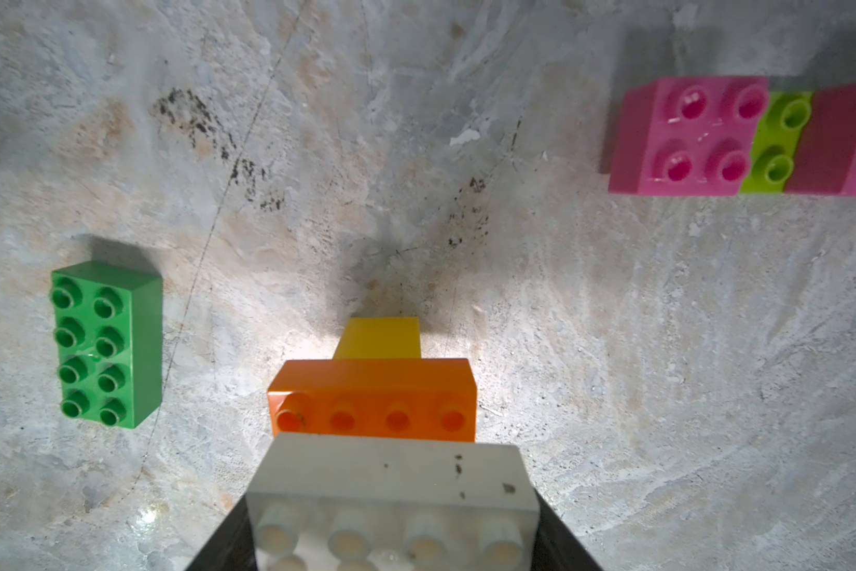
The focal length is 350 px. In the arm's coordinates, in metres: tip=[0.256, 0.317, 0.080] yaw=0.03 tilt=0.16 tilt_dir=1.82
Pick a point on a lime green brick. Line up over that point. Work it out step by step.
Lime green brick: at (105, 299)
Going straight down, the gripper lands at: (394, 507)
Offset right in the image ≈ -0.115 m
Offset up in the image ≈ 0.037 m
Image right, in the arm's axes = (cos(yaw), sin(yaw)) = (cos(0.03), sin(0.03)) = (1.000, 0.030)
Image up, in the arm's axes = (-sin(yaw), cos(yaw)) = (-0.030, 1.000)
Move = offset right × image right + offset up × image up = -0.115 × (1.000, 0.030) + 0.037 × (-0.030, 1.000) = (-0.116, 0.034) m
Goal = tip + move = (0.256, 0.317) + (-0.116, 0.034) = (0.140, 0.351) m
Distance to move = √((-0.116)² + 0.034²) = 0.121 m
Lined up before moving (within 0.02 m)? 0.121 ≥ 0.02, so no
